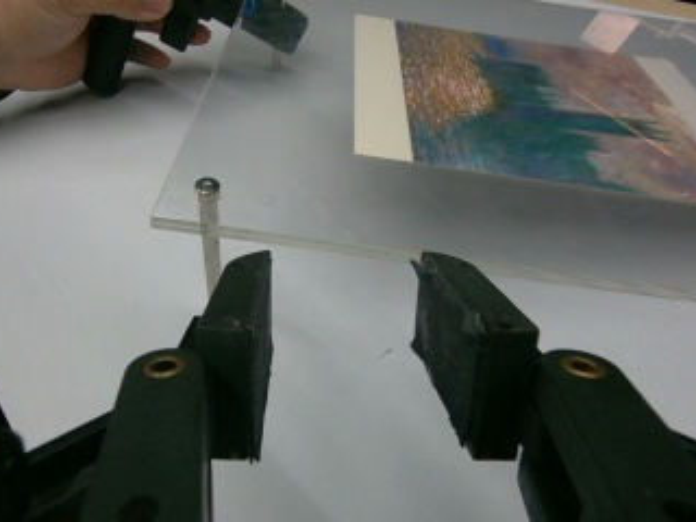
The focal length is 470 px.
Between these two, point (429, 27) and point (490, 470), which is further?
point (429, 27)

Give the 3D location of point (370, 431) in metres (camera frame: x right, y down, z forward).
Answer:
(0.008, 0.059, 0.165)

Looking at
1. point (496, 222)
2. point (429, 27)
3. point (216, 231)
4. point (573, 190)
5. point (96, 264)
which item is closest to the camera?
point (216, 231)

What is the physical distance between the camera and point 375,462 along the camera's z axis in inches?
6.20

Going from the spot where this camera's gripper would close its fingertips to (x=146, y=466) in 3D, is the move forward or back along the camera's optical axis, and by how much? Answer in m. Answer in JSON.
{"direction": "back", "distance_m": 0.062}

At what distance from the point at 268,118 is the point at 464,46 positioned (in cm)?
13.0

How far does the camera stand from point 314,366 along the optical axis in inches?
7.13

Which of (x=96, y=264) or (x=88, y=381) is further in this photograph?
(x=96, y=264)

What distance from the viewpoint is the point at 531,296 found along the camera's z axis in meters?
0.206

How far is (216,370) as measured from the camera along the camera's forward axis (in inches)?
2.83

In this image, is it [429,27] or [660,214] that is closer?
[660,214]

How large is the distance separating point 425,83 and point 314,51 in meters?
0.054

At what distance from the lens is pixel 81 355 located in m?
0.183

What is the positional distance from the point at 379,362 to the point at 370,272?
0.149 feet

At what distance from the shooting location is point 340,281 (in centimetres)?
21.1

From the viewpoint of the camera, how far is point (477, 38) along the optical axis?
26.3 centimetres

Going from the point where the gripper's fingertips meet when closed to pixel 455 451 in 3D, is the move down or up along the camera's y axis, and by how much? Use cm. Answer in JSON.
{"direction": "down", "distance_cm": 5.7}

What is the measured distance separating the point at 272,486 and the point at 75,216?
0.588 ft

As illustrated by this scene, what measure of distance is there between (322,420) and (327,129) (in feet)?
0.351

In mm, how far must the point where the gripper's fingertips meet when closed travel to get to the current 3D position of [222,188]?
59

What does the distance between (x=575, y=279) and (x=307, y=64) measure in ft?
0.468

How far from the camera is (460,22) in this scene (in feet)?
0.907

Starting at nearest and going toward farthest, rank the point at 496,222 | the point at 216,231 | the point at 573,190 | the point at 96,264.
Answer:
the point at 216,231 < the point at 496,222 < the point at 573,190 < the point at 96,264

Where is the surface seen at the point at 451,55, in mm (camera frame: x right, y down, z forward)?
(51, -103, 242)

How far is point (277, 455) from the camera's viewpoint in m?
0.158

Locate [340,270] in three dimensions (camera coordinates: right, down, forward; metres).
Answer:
(-0.004, 0.004, 0.215)

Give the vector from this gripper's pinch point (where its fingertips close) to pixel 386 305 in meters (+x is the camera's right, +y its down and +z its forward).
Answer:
(0.017, 0.012, 0.089)
